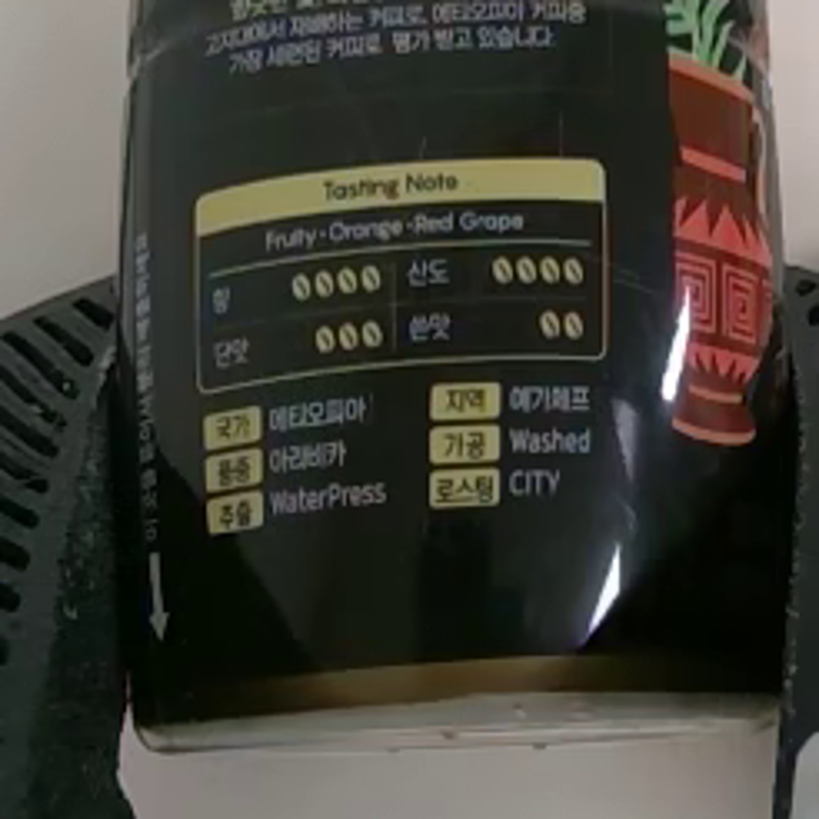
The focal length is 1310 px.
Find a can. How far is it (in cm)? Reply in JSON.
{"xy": [451, 361], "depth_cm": 9.6}
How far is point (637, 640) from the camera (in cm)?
9.6
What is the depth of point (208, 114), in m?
0.103
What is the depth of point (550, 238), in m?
0.099
